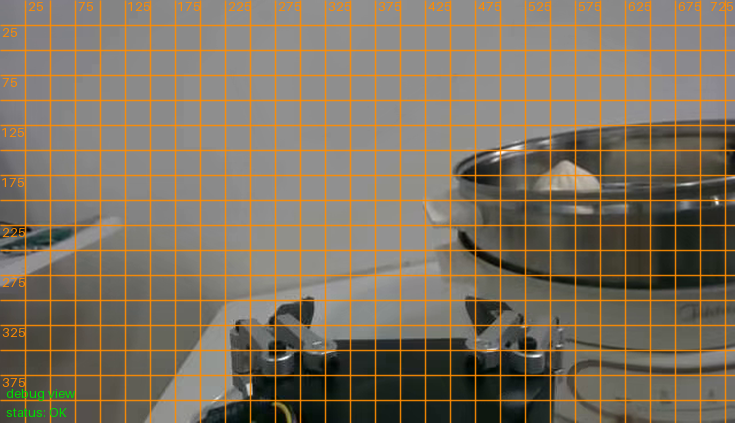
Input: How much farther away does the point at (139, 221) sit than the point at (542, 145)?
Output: 0.195 m
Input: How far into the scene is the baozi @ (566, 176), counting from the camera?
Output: 0.427 m
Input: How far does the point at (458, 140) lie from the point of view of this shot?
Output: 0.666 m
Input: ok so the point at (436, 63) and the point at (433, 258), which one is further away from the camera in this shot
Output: The point at (433, 258)
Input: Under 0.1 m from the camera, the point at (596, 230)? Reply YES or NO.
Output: NO
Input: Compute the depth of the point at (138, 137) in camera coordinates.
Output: 0.639 m
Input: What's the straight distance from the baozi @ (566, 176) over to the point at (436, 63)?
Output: 0.310 m
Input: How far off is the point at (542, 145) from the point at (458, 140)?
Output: 0.197 m
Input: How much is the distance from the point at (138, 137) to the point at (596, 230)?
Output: 0.687 m
